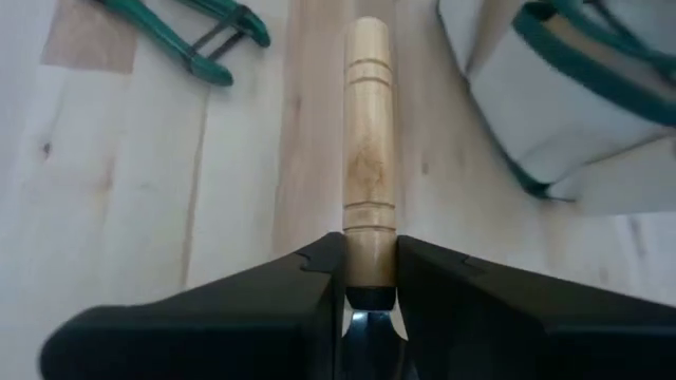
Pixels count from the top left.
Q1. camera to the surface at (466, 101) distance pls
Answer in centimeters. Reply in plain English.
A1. Somewhere near 24.2 cm.

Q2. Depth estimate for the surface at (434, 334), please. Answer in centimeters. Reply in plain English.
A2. The surface at (434, 334) sits about 7.2 cm away.

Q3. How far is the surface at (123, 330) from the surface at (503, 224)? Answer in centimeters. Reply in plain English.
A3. About 23.0 cm.

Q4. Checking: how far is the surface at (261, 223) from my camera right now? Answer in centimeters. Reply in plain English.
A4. I'd estimate 19.3 cm.

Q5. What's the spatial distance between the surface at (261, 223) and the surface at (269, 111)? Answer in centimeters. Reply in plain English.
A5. It's about 6.9 cm.

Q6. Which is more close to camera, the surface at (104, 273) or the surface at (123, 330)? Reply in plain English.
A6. The surface at (123, 330) sits closer.

